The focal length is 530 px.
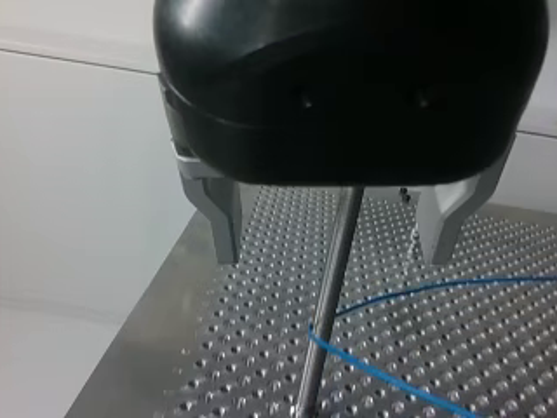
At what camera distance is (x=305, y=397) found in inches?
12.11

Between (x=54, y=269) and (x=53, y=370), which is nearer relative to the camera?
(x=53, y=370)

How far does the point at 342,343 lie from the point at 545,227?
1.420 ft

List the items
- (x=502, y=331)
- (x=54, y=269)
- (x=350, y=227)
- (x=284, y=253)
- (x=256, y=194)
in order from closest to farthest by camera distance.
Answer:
1. (x=350, y=227)
2. (x=502, y=331)
3. (x=284, y=253)
4. (x=256, y=194)
5. (x=54, y=269)

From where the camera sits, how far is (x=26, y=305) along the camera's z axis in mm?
1457

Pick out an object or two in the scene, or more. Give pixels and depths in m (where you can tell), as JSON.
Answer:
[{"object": "upright post", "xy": [328, 296], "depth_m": 0.281}, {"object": "blue cable", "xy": [477, 281]}, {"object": "perforated table", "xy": [547, 373], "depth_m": 0.390}]

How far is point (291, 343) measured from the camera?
384 mm

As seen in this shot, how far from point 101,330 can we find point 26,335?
0.18 metres

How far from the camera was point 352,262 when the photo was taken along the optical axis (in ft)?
1.70

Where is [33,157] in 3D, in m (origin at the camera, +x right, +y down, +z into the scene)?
(-0.581, -0.122, 1.285)

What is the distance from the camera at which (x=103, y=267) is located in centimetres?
139.0

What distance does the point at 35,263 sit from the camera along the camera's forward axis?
140.5 cm

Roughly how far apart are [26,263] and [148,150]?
0.48 meters

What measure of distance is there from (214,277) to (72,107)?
0.92m

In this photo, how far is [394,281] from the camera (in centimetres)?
49.3

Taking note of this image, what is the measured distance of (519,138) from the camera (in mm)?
1151

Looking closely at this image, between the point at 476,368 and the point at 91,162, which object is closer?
the point at 476,368

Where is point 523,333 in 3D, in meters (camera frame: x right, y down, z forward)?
(0.206, 0.105, 0.438)
